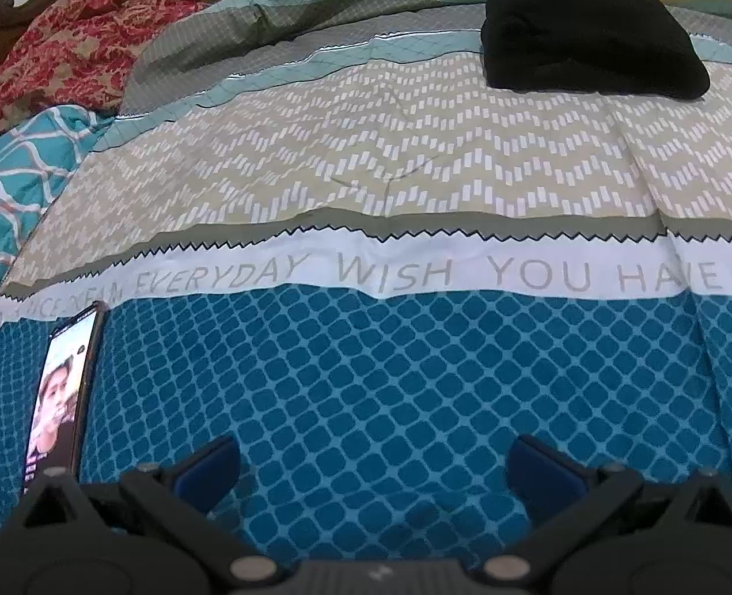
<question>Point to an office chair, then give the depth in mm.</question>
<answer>No office chair in view, so I can't say.</answer>
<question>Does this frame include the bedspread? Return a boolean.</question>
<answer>true</answer>
